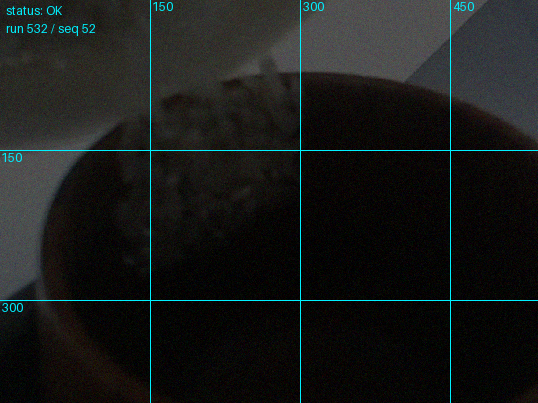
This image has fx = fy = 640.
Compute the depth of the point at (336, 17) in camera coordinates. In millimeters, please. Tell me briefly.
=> Looks like 270 mm.
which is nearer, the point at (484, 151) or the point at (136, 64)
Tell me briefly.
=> The point at (484, 151) is nearer.
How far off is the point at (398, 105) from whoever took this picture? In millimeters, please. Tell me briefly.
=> Roughly 108 mm from the viewpoint.
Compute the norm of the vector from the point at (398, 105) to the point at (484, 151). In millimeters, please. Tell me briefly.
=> It's about 16 mm.
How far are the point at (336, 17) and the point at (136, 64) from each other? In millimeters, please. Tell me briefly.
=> Close to 150 mm.
